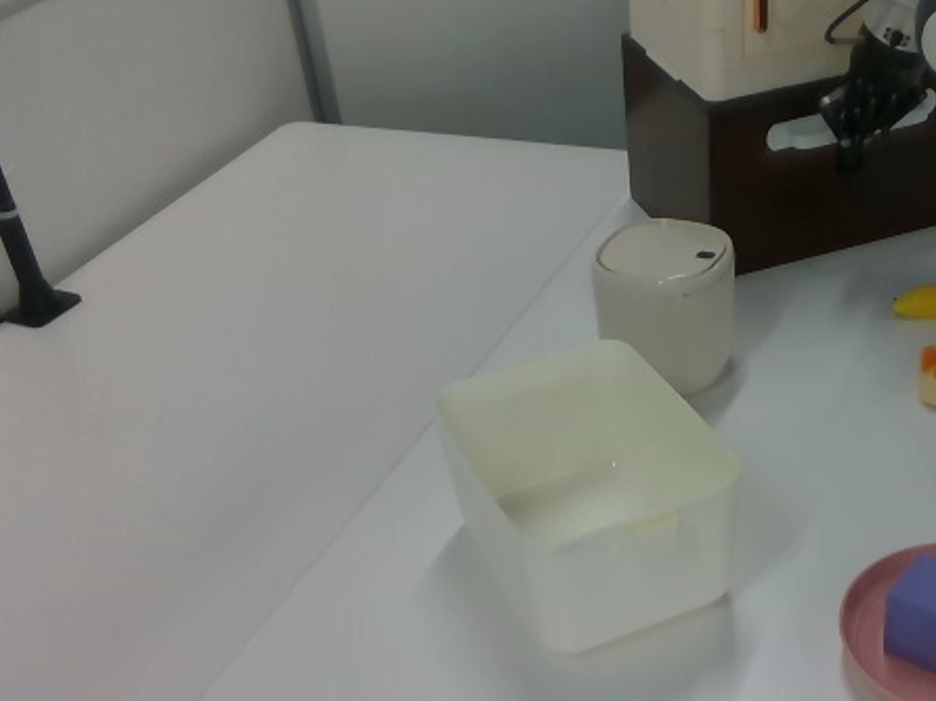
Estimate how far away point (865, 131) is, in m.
1.368
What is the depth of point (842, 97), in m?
1.306
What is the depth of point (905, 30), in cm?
120.4
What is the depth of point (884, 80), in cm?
126.5
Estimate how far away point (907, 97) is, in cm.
134.5
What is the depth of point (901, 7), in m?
1.187
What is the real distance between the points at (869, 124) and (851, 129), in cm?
2.4
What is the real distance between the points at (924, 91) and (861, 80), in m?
0.092
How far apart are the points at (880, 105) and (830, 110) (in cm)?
6.6
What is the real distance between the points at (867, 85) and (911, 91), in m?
0.072
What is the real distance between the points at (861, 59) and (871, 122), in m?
0.097
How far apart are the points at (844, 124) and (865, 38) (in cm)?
10.3
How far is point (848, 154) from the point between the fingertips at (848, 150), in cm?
1.3
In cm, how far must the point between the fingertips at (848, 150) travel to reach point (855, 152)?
1.5
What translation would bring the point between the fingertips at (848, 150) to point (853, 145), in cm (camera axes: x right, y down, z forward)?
0.0, 0.1, -2.3
